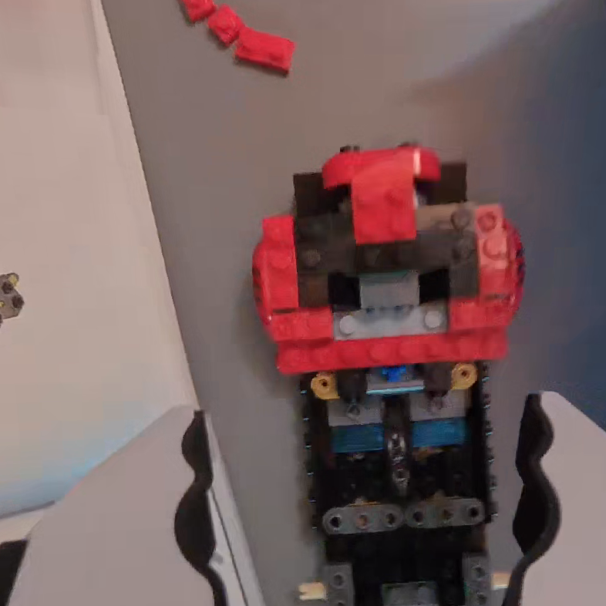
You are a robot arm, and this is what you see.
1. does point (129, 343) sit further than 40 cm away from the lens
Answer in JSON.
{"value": false}
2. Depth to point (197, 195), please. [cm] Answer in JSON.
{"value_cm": 20.3}
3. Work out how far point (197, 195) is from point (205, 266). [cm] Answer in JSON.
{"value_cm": 2.1}
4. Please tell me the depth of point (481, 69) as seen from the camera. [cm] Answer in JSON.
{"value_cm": 20.0}
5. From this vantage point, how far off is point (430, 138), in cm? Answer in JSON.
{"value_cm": 19.8}
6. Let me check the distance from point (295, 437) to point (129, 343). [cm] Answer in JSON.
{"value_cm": 5.4}
